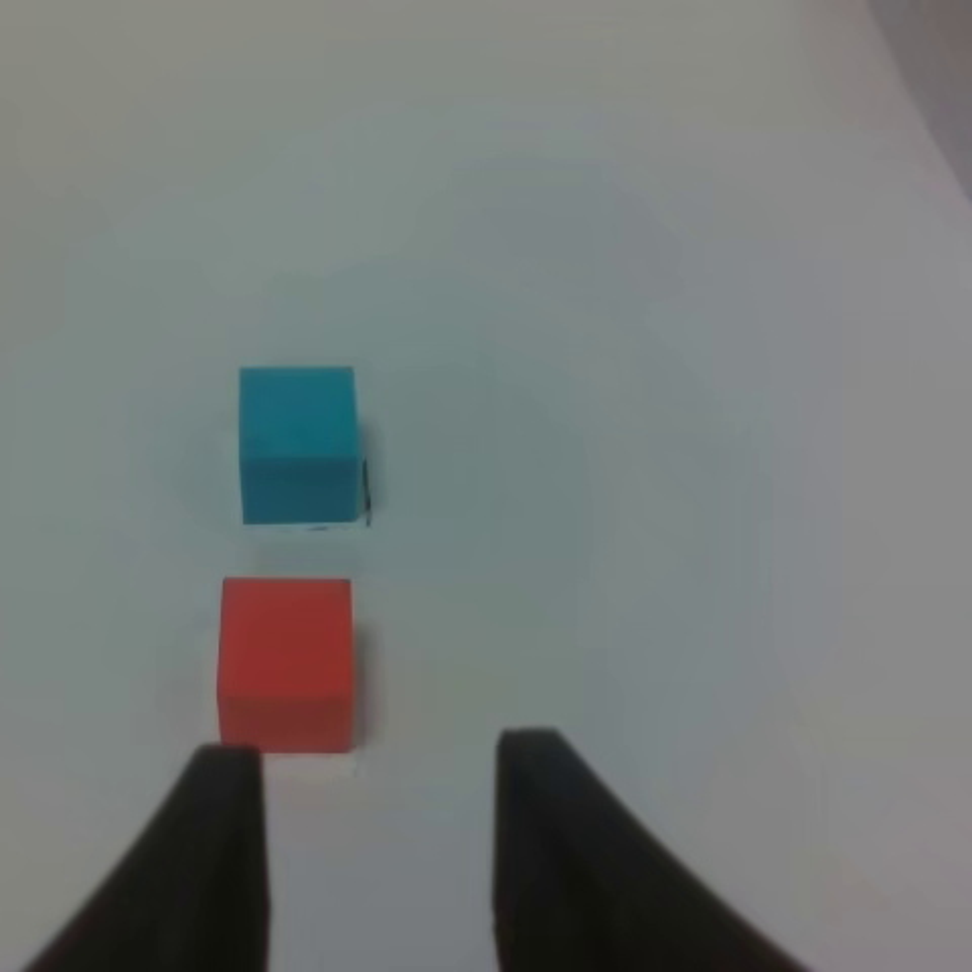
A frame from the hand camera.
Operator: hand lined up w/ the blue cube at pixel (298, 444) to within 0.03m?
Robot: no
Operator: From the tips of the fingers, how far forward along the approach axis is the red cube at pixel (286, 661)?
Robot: Projected onto the approach axis, the distance from the fingertips to the red cube at pixel (286, 661) comes to 0.217m.
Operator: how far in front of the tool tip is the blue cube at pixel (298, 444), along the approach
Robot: The axial distance from the jaws to the blue cube at pixel (298, 444) is 0.288m.
